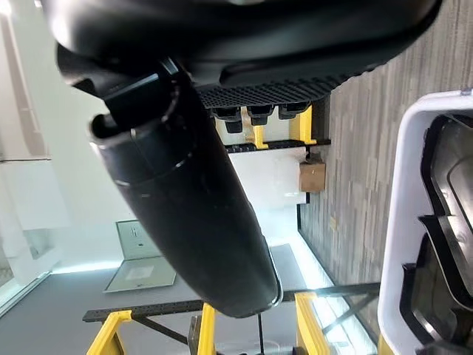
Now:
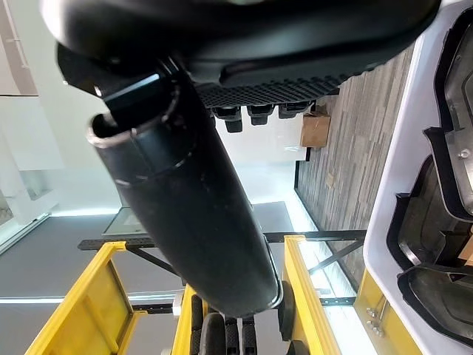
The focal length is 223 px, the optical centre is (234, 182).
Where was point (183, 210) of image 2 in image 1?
on the gripper
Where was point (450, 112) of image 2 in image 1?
[440, 200]
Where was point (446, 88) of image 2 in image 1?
[432, 178]
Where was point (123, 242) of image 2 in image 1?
[129, 312]
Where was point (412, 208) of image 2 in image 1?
[419, 277]
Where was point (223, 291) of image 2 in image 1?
on the gripper
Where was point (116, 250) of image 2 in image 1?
[121, 321]
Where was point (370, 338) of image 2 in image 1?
out of view
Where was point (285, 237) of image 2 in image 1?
[296, 295]
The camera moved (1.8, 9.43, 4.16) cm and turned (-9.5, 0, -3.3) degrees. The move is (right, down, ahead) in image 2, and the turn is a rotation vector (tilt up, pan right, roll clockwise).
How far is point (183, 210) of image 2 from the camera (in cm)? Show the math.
Match in image 1: it moves with the camera, so can't triangulate
Estimated depth ≈ 6.6 cm
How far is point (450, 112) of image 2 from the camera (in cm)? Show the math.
Match in image 1: (440, 200)
Lens distortion: small
With the camera's turn undone = (440, 200) rotated by (9.5, 0, 3.3) degrees = (439, 175)
Parallax in y = 175 - 112 = 63 px
Pixels from centre = 175 - 182 = -7 px
Depth = (focal length × move down - pixels from centre × move ahead) / parallax = (223 × 9.43 - (-7) × 4.16) / 63 = (2102.89 - (-29.12)) / 63 = 2132.01 / 63 = 33.8 cm
